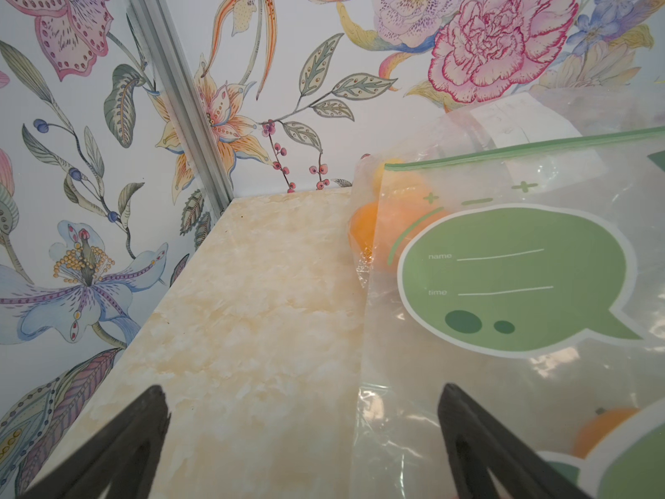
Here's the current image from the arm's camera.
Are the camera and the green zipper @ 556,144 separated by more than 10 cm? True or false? True.
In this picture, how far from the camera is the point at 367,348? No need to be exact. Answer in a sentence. The point at 367,348 has a depth from the camera of 24 cm.
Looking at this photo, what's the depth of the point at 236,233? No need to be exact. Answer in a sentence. The photo places the point at 236,233 at a depth of 40 cm.
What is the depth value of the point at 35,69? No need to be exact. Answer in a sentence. The z-distance from the camera to the point at 35,69 is 23 cm.
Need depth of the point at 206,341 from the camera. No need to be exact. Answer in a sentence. The estimated depth of the point at 206,341 from the camera is 26 cm.
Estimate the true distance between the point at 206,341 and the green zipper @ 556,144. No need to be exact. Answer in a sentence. The green zipper @ 556,144 lies at a distance from the point at 206,341 of about 32 cm.
